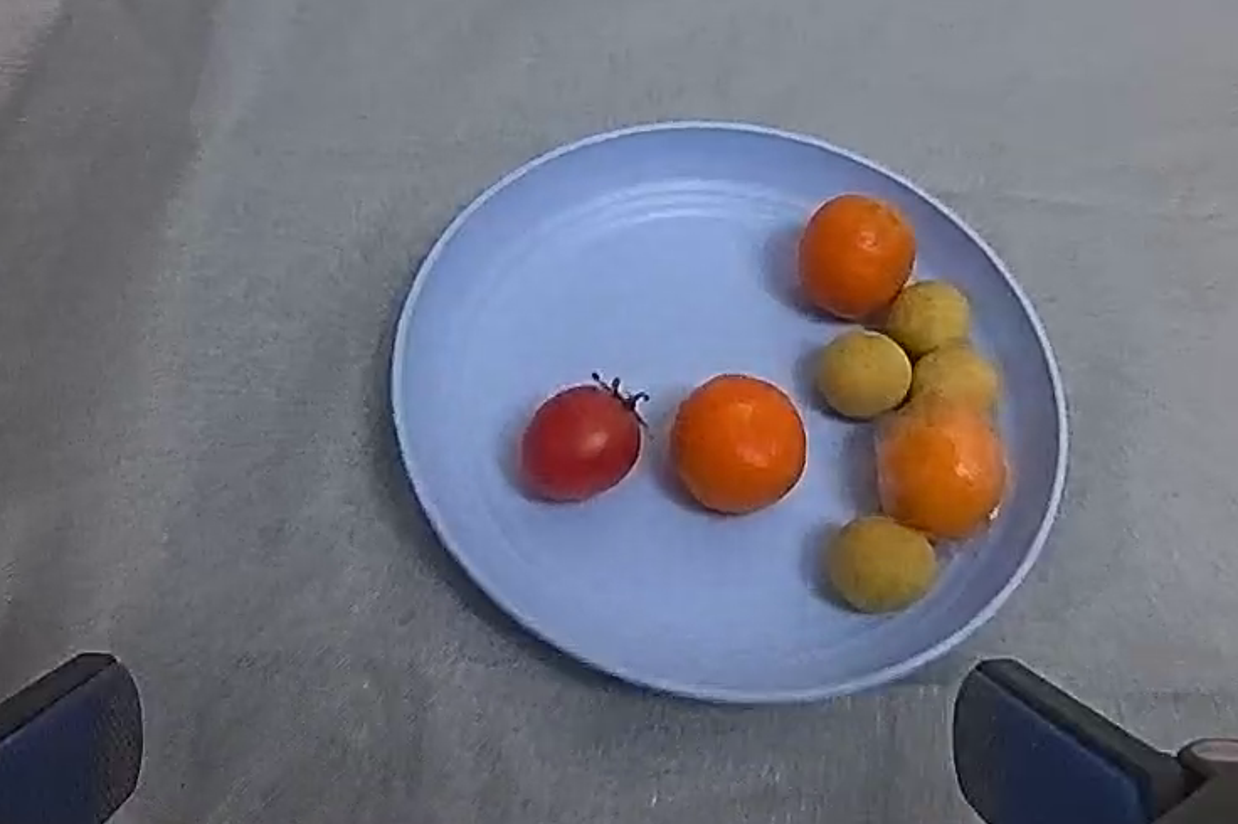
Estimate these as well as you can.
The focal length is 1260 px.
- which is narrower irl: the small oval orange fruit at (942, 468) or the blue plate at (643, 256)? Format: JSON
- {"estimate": "small oval orange fruit"}
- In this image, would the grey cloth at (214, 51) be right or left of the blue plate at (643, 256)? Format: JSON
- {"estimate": "left"}
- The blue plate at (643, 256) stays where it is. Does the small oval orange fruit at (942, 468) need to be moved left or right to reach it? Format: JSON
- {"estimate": "left"}
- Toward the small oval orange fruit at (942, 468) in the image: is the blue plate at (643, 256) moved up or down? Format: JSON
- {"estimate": "down"}
